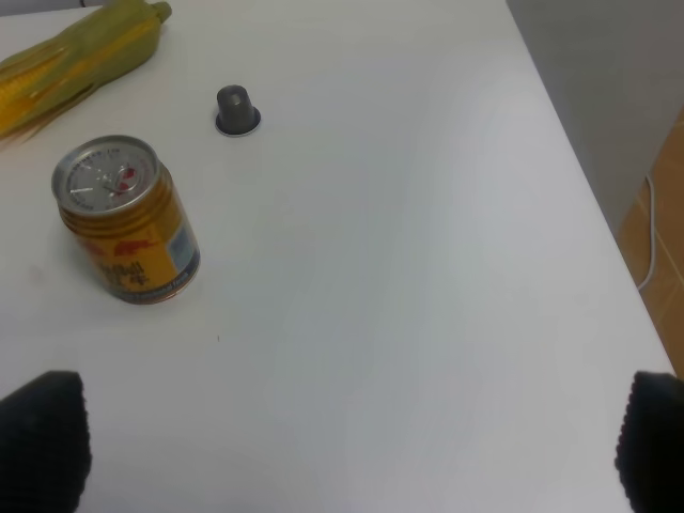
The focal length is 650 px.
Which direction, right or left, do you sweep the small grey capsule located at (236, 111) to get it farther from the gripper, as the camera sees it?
Left
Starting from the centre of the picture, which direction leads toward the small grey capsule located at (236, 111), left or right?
Left
